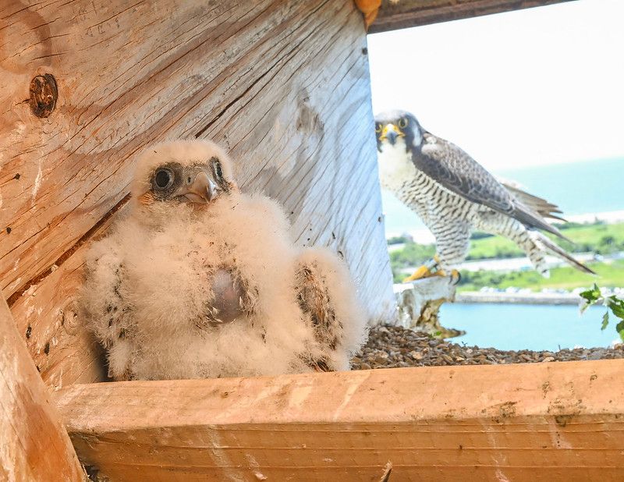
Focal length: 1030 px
<question>The adult peregrine falcon @ (x=459, y=196) is how far from the white downy chick @ (x=212, y=281)?
1) 77.2 centimeters 2) 182.1 centimeters 3) 118.6 centimeters 4) 50.3 centimeters</question>
<answer>1</answer>
<question>For this image, determine the depth of the adult peregrine falcon.
1) 20.7 centimeters 2) 144.6 centimeters 3) 39.6 centimeters 4) 75.7 centimeters</question>
<answer>2</answer>
<question>I'm wondering how far point (x=240, y=257) is from point (x=247, y=362).
1) 3.9 centimeters 2) 7.5 centimeters 3) 2.0 centimeters 4) 14.7 centimeters</question>
<answer>2</answer>
<question>depth of point (x=247, y=362)
1) 73.7 centimeters 2) 341.2 centimeters 3) 34.3 centimeters 4) 158.6 centimeters</question>
<answer>1</answer>
<question>What's the depth of the white downy chick @ (x=212, y=281) in this frame?
1) 17.9 centimeters 2) 8.8 centimeters 3) 73.2 centimeters 4) 36.2 centimeters</question>
<answer>3</answer>
<question>Could you estimate how far point (x=172, y=62) is from the camera?
1) 79.8 centimeters 2) 164.4 centimeters 3) 338.7 centimeters</question>
<answer>1</answer>
<question>Give the depth of point (x=240, y=257) relative to the camera.
1) 147.4 centimeters 2) 37.1 centimeters 3) 73.9 centimeters</question>
<answer>3</answer>
